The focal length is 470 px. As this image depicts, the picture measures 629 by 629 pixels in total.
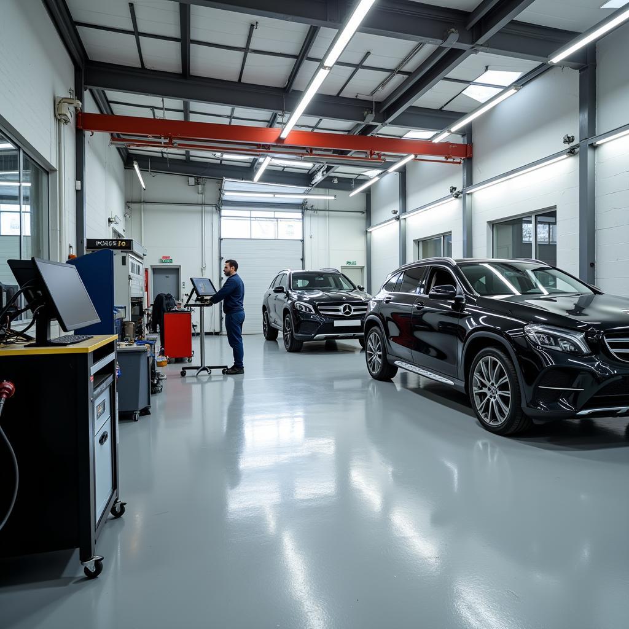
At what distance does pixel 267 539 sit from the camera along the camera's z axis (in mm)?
2188

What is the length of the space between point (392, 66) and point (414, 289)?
4.80 metres

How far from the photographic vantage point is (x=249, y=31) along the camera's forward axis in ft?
22.5

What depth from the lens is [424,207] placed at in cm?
1231

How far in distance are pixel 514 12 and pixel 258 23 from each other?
3399 mm

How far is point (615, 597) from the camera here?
5.69 ft

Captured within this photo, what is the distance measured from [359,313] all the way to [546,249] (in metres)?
3.64

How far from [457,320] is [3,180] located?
492cm

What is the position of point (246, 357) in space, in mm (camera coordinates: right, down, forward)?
(-1299, 810, 8836)

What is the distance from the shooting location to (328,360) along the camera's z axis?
26.5ft

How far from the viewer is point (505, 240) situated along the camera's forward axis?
387 inches

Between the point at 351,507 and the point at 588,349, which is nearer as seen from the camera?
the point at 351,507

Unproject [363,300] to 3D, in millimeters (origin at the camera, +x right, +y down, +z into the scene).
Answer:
(917, -268, 8641)

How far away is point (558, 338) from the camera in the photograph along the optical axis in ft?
10.7

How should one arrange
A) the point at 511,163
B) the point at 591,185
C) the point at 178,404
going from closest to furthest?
the point at 178,404 < the point at 591,185 < the point at 511,163

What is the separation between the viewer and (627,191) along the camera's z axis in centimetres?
666

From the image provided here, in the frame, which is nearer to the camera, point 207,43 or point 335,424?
point 335,424

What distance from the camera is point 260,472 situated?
3.06 meters

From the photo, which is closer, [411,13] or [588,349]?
[588,349]

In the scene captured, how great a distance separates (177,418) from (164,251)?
11.3 metres

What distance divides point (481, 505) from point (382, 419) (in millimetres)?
1786

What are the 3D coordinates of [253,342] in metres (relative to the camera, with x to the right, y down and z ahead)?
(-1.52, 0.70, 11.74)

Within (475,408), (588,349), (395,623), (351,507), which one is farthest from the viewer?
(475,408)
